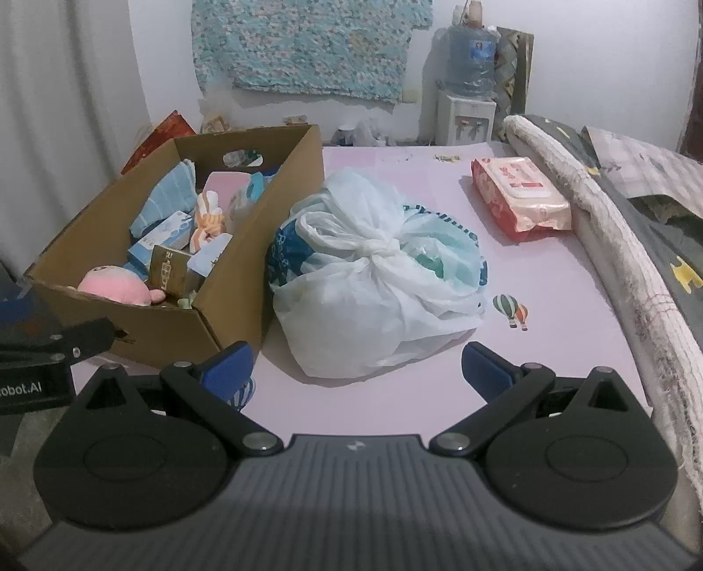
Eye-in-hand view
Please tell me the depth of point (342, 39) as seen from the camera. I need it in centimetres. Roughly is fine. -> 148 centimetres
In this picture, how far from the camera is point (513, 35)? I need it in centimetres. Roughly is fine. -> 125 centimetres
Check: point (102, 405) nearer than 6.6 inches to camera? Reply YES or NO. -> YES
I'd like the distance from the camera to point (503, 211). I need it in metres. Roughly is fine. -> 0.44 metres
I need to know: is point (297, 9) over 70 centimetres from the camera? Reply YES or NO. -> YES
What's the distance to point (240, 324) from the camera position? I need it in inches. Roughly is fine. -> 11 inches
